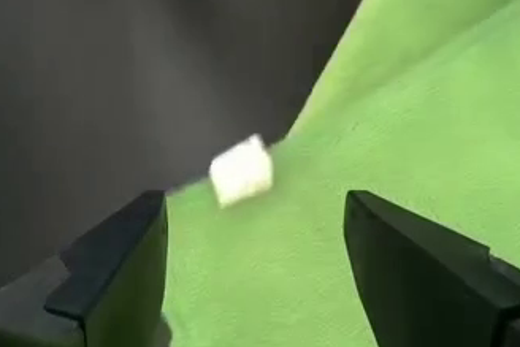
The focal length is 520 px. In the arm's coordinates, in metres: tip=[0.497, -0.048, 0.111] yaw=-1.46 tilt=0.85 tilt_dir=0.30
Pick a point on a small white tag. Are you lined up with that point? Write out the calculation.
Small white tag: at (240, 171)
Going straight down, the gripper lands at: (298, 299)
Offset right in the picture: about -0.020 m
Offset up in the picture: about 0.049 m
Picture right, in the arm's axes = (cos(yaw), sin(yaw)) = (cos(-1.46), sin(-1.46)) = (0.111, -0.994)
Picture up, in the arm's axes = (-sin(yaw), cos(yaw)) = (0.994, 0.111)
Move = offset right * picture right + offset up * picture up = -0.020 * (0.111, -0.994) + 0.049 * (0.994, 0.111) = (0.046, 0.025) m
New position = tip + move = (0.497, -0.048) + (0.046, 0.025) = (0.543, -0.023) m
Distance to move = sqrt(0.046^2 + 0.025^2) = 0.052 m
Lined up (within 0.02 m)? 0.052 >= 0.02, so no
